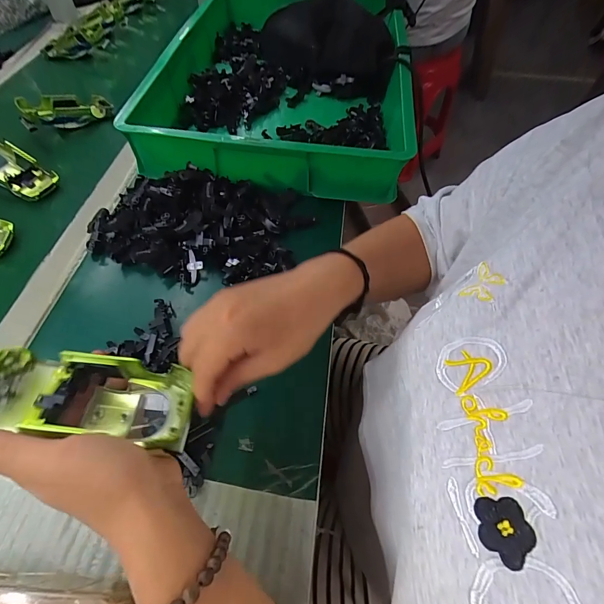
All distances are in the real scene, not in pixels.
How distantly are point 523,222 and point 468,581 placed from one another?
8.21 inches

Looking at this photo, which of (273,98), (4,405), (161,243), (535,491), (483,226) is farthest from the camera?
(273,98)

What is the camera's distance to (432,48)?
4.176 ft

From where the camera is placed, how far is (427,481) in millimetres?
210

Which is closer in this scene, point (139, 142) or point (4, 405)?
point (4, 405)

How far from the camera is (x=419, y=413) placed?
0.761 ft

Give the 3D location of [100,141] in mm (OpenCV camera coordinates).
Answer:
(-338, -270, 565)

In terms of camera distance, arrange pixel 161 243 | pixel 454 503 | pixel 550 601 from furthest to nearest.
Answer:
pixel 161 243
pixel 454 503
pixel 550 601

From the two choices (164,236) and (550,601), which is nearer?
(550,601)

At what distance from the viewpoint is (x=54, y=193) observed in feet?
1.52

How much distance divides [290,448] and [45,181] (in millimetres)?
479

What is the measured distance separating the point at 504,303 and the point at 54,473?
0.26 metres

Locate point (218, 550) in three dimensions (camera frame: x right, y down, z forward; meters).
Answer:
(-0.048, 0.141, 0.200)

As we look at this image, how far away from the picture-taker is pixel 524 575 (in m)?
0.16

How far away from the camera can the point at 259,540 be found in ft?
0.87

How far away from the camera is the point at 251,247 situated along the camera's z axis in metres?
0.40

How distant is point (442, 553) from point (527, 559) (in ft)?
0.14

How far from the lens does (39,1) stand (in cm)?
72.2

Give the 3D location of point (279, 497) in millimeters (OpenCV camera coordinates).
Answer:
(-19, 156, 283)

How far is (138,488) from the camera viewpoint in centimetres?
18.6

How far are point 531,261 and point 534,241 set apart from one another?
12mm

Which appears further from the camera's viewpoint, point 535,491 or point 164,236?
point 164,236
